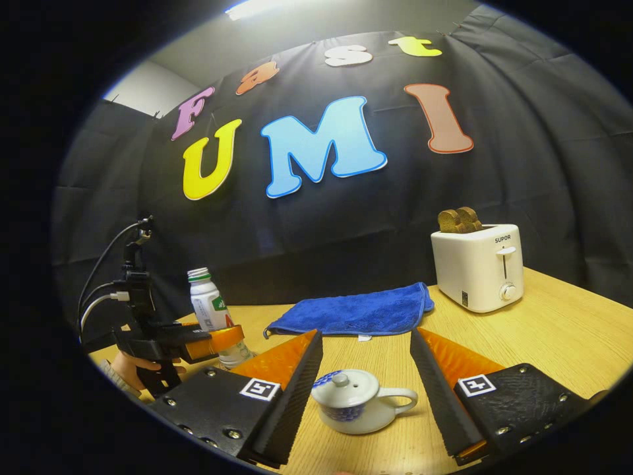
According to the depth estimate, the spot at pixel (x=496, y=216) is 45.3 cm from the camera.
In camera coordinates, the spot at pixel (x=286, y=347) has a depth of 11.8 cm.
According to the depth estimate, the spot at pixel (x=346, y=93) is 57.1 cm from the camera.
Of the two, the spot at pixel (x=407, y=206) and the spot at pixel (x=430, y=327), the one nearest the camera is the spot at pixel (x=430, y=327).
